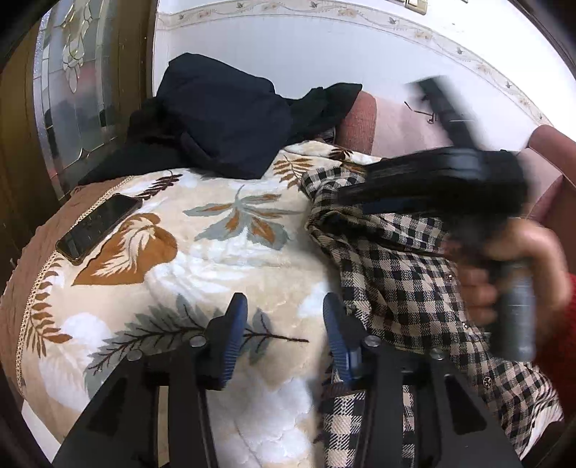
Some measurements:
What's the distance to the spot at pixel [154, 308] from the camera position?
Close to 18.4 centimetres.
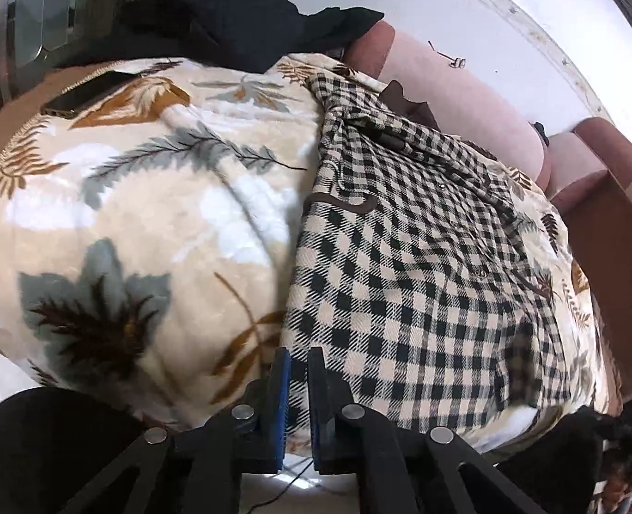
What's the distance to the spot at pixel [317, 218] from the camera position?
Close to 21.4 centimetres.
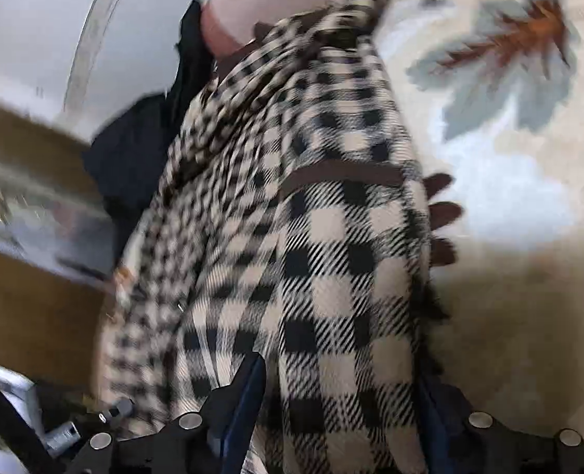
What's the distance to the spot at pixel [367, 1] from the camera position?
Close to 25.2 centimetres.
